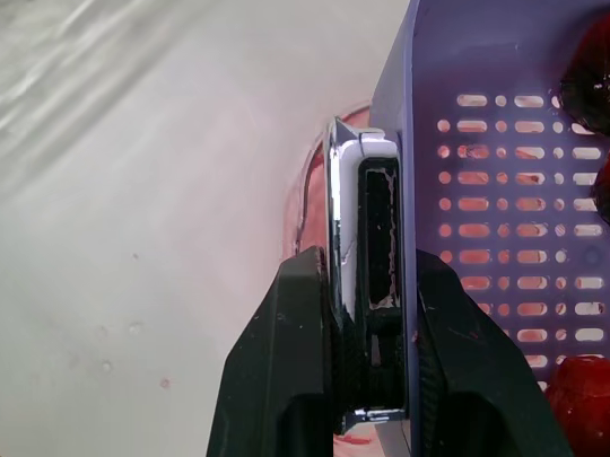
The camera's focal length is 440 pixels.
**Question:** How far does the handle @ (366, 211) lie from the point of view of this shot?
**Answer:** roughly 7.0 centimeters

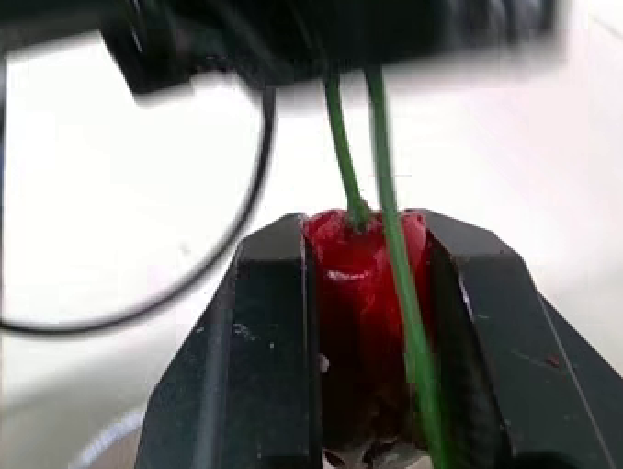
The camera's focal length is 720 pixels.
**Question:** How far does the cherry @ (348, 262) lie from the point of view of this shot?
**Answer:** roughly 7.9 centimeters

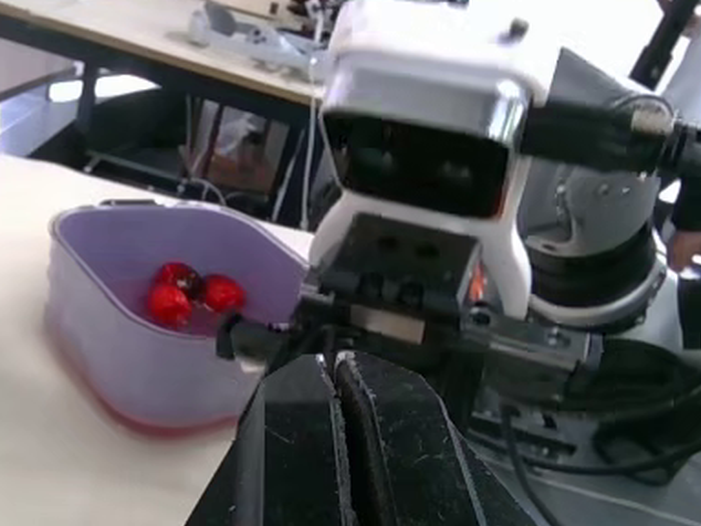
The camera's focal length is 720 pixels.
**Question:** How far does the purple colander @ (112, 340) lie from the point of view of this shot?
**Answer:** roughly 35.4 centimeters

